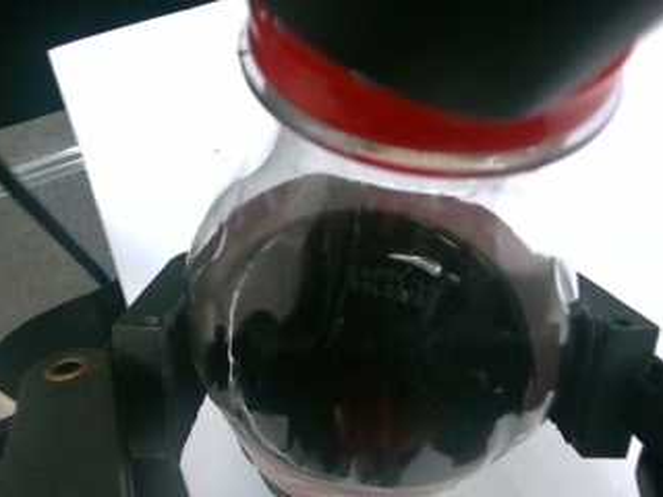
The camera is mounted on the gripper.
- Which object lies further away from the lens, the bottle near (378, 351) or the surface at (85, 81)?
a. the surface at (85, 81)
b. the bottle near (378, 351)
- a.
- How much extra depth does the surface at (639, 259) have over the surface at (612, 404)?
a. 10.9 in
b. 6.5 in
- b.
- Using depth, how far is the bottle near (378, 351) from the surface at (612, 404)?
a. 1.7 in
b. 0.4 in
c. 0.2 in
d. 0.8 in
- a.
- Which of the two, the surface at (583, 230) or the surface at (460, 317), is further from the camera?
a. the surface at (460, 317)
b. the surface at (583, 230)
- b.
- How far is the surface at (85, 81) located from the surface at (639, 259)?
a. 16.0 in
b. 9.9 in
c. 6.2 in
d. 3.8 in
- a.
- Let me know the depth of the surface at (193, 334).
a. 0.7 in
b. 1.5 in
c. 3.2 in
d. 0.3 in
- c.
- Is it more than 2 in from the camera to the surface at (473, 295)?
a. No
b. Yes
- b.
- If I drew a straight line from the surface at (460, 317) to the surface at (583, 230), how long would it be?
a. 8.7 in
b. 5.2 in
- a.
